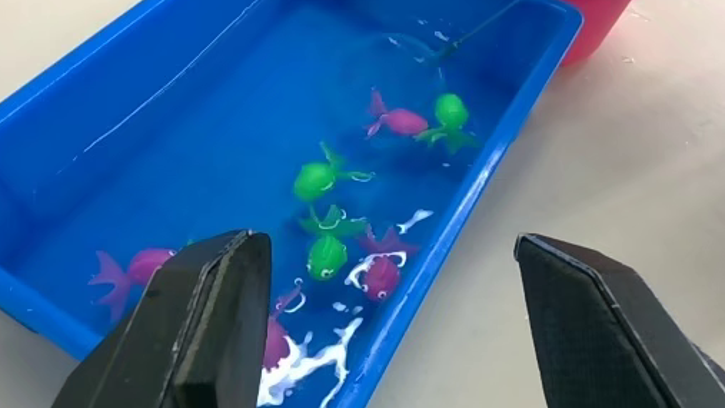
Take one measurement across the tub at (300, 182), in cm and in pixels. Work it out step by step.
Real span ≈ 18.3 cm
Opposite edges: (69, 53), (442, 262)
Apparent span = √((442 − 69)² + (262 − 53)²) = 428 px
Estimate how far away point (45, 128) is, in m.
0.238
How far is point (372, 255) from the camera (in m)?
0.272
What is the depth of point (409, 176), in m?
0.309
